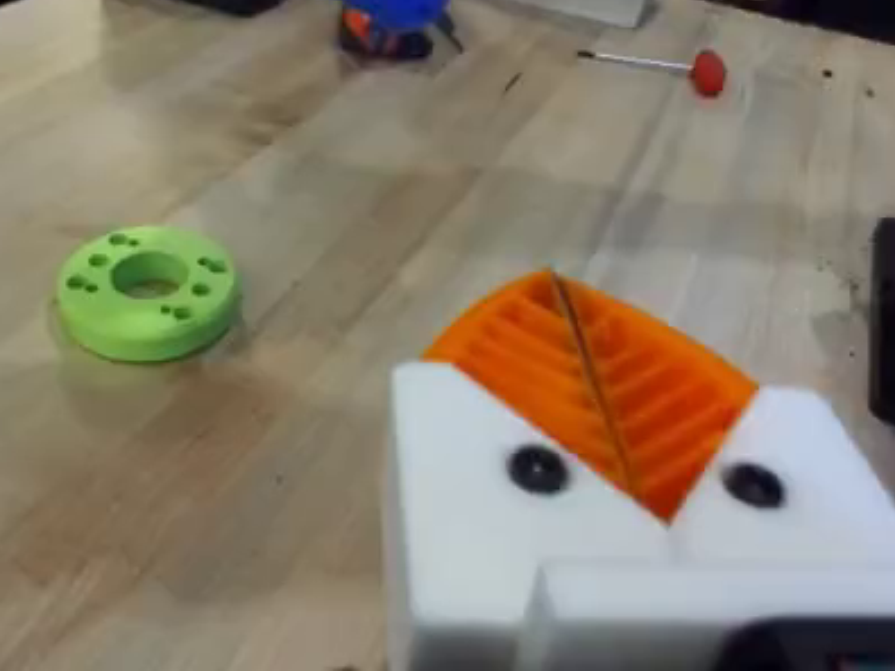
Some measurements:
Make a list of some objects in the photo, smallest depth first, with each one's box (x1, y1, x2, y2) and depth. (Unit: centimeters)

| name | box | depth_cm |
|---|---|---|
| green plastic ring | [57, 227, 240, 363] | 42.8 |
| red screwdriver | [578, 50, 727, 97] | 69.1 |

